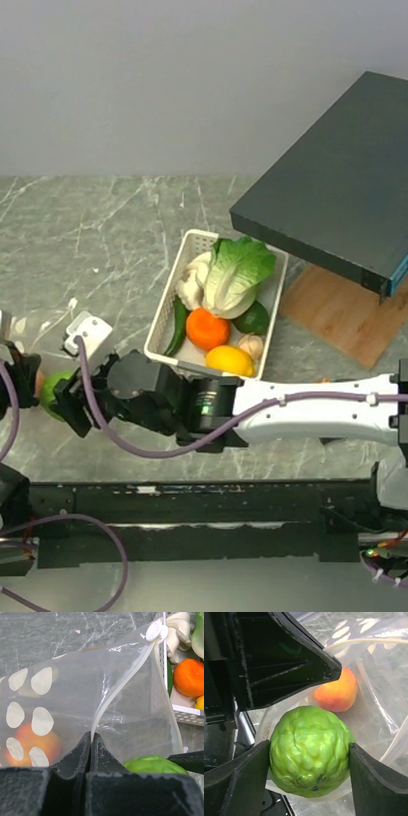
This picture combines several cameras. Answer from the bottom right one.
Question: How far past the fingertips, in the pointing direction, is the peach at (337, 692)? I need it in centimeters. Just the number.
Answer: 14.7

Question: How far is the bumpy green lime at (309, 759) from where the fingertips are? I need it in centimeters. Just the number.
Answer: 2.7

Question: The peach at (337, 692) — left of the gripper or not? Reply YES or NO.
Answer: NO.

